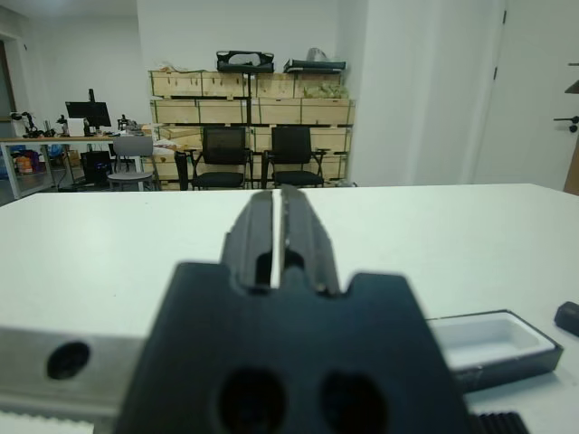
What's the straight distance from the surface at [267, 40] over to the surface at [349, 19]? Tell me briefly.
Roughly 0.86 meters.

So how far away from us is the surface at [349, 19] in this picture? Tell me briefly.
2.50 meters, roughly.

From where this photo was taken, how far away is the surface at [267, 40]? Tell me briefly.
Somewhere near 2.86 meters.

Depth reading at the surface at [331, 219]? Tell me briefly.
That's 0.48 meters.

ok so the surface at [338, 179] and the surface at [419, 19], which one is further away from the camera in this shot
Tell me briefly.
I'd go with the surface at [338, 179].

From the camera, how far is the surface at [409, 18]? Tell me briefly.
Roughly 2.16 meters from the viewpoint.

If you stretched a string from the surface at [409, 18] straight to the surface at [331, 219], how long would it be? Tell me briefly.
~2.55 meters

